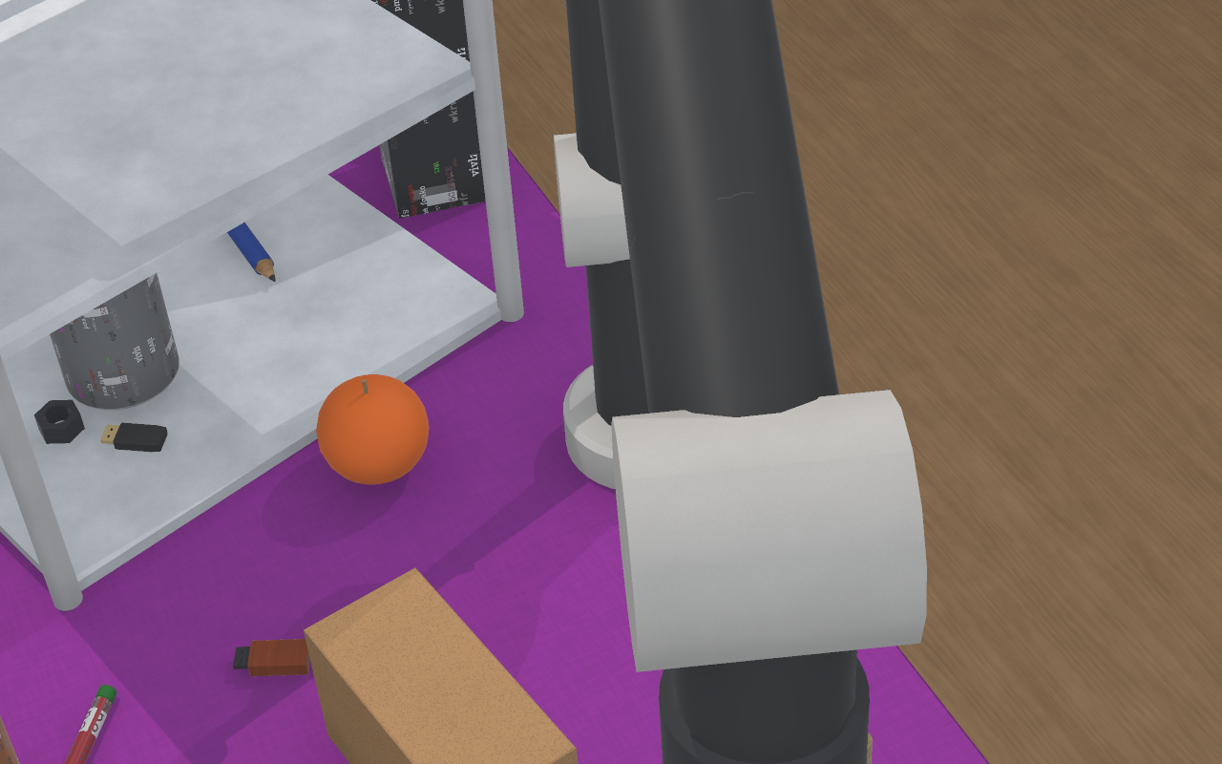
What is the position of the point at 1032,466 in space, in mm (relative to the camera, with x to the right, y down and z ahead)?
(480, 96, 2399)

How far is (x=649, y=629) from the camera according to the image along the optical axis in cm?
57.6

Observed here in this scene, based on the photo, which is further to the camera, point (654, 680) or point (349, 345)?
point (349, 345)

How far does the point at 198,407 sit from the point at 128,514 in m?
0.096

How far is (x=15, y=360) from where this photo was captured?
1.391 metres

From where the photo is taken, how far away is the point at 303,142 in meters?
1.234

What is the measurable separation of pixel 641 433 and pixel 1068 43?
252.5 cm

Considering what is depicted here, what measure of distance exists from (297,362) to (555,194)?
4.722ft

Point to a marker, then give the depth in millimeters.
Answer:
(253, 251), 1438 millimeters

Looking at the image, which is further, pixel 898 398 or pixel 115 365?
pixel 898 398

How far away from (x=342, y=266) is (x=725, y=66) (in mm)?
823

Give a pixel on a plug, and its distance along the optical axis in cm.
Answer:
(274, 657), 119.9 cm

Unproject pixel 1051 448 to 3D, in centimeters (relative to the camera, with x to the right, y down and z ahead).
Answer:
(50.5, 7.6, 241.8)

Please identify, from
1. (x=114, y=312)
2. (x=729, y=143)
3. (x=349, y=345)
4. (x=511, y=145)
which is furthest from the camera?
(x=511, y=145)

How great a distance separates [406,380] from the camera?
1371 mm

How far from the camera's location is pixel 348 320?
1404 mm

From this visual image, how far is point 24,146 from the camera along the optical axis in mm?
1244

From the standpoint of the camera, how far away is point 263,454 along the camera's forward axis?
1.318 m

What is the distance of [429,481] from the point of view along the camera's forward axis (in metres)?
1.306
